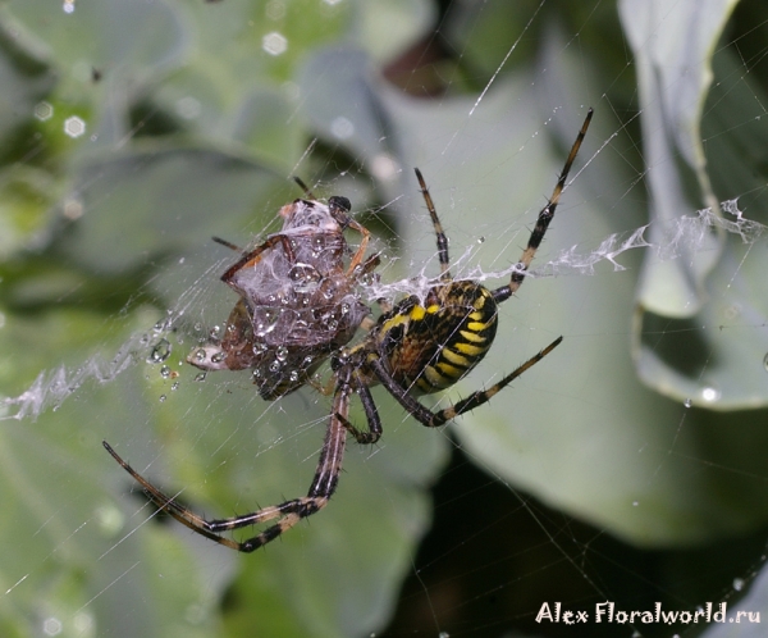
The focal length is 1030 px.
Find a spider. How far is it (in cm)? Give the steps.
Pixel: (400, 367)
Edges: (211, 539), (592, 113)
Apparent span = √((592 − 211)² + (539 − 113)²) = 572 px
Real span ≈ 4.6 cm
Distance from the camera = focal length × real span / apparent span = 1030 × 4.6 / 572 = 8.3 cm
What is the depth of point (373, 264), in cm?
8.0
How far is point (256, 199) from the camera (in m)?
0.079
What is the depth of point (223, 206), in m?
0.078
